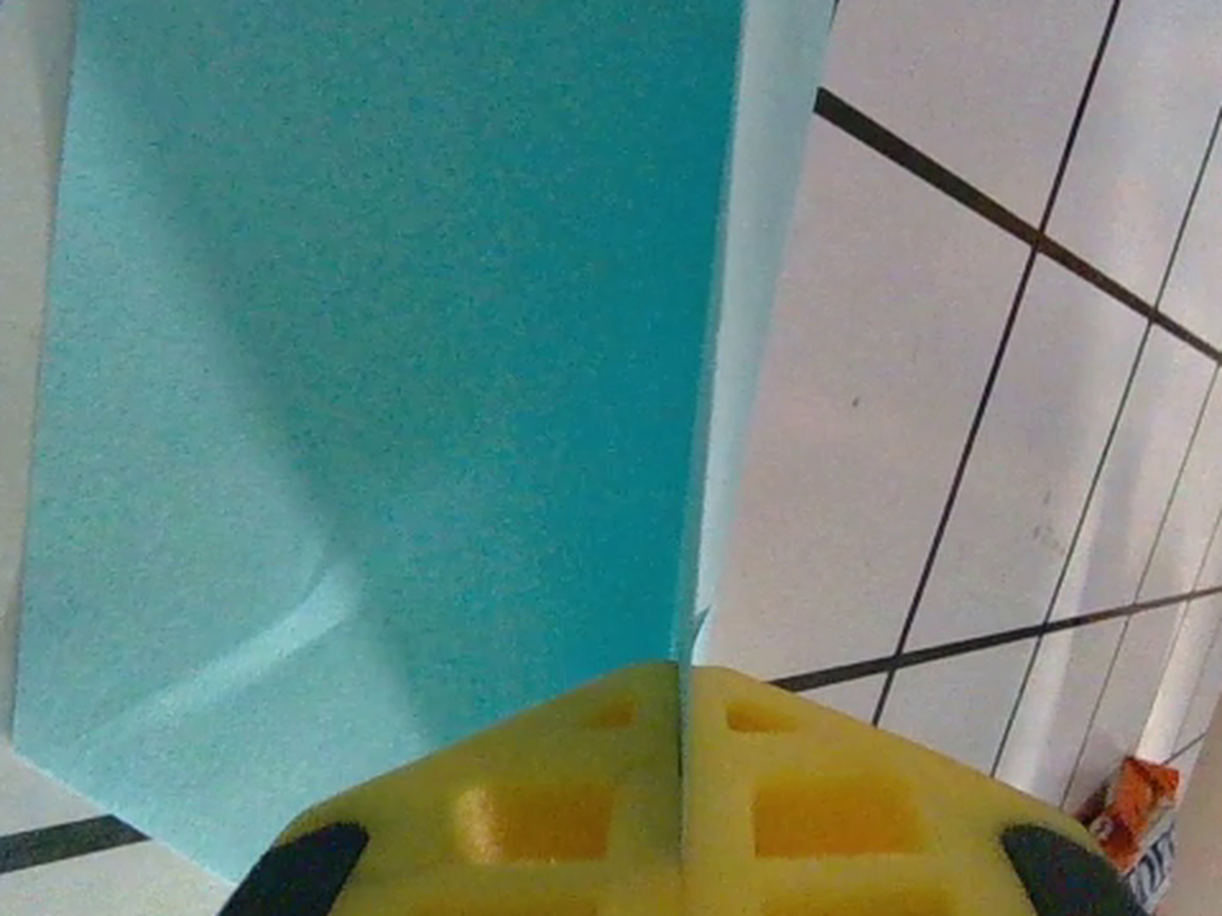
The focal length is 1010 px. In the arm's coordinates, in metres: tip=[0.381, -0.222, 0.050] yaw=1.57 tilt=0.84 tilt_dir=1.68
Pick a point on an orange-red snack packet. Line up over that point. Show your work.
Orange-red snack packet: at (1139, 802)
Where the gripper would land: (419, 556)
Gap right in the image ≈ 0.320 m
Gap up in the image ≈ -0.271 m
Image right, in the arm's axes = (cos(yaw), sin(yaw)) = (cos(1.57), sin(1.57)) = (0.001, 1.000)
Image up, in the arm's axes = (-sin(yaw), cos(yaw)) = (-1.000, 0.001)
Move = gap right × image right + gap up × image up = 0.320 × (0.001, 1.000) + (-0.271) × (-1.000, 0.001) = (0.271, 0.320) m
Target = tip + move = (0.381, -0.222) + (0.271, 0.320) = (0.652, 0.098) m
Length of the move = √(0.271² + 0.320²) = 0.419 m
Lined up to begin with (within 0.02 m)? 0.419 ≥ 0.02, so no
